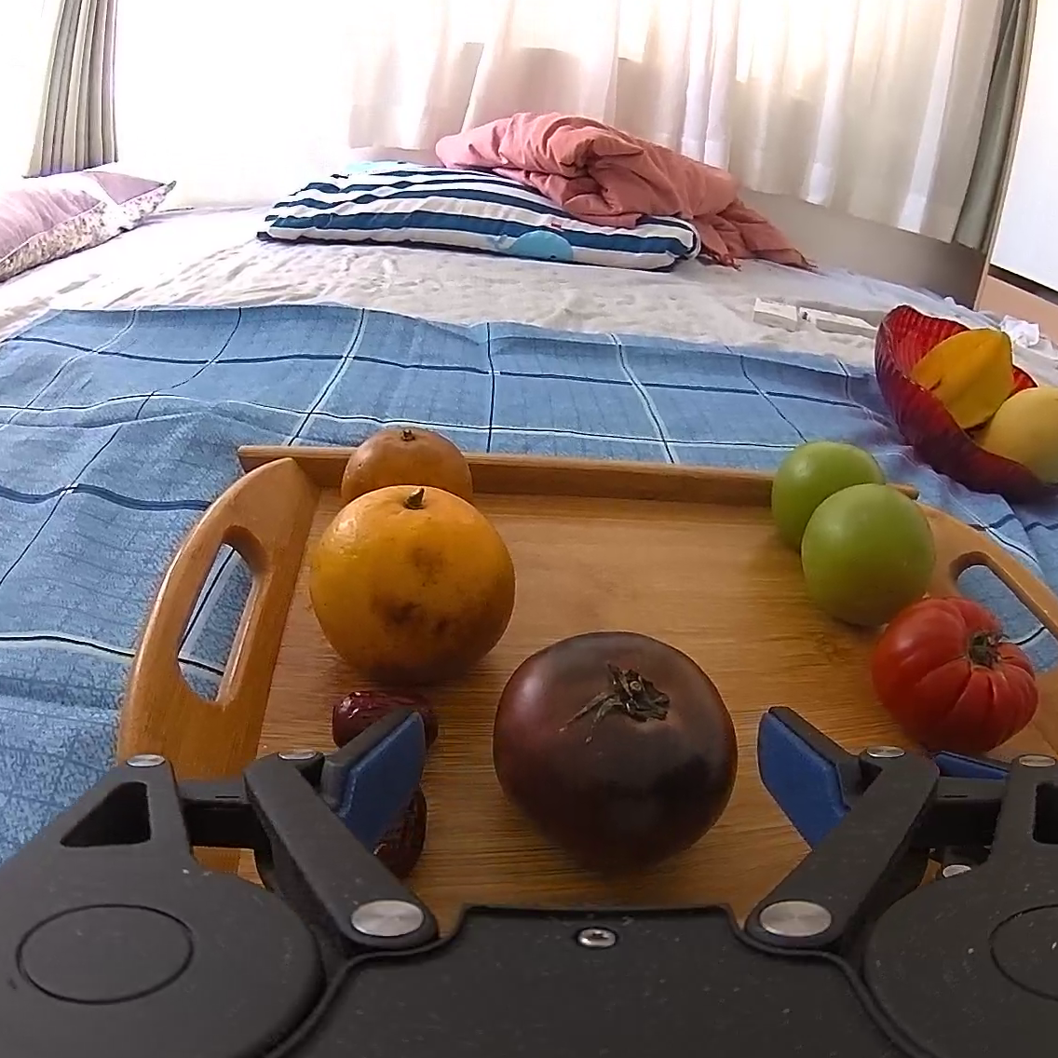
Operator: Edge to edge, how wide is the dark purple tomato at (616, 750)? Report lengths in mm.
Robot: Roughly 65 mm.
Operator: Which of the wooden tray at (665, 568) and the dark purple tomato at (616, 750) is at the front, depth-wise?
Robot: The dark purple tomato, it seems.
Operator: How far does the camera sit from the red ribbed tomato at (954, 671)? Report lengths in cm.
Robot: 21.7 cm or so.
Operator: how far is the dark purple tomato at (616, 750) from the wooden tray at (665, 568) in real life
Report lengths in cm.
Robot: Around 15.6 cm, point to point.
